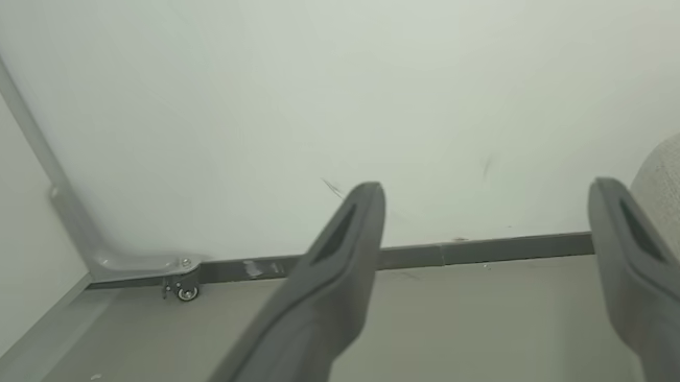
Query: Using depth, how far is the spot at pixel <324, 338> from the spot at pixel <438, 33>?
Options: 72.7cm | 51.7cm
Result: 72.7cm
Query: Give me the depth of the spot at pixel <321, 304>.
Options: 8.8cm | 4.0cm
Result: 8.8cm
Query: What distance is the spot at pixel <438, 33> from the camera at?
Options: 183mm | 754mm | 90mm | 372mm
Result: 754mm
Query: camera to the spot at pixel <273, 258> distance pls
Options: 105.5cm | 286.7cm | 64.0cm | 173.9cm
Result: 105.5cm
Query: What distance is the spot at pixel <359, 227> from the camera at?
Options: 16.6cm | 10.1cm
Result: 10.1cm
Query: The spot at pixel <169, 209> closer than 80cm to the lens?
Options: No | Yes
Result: No
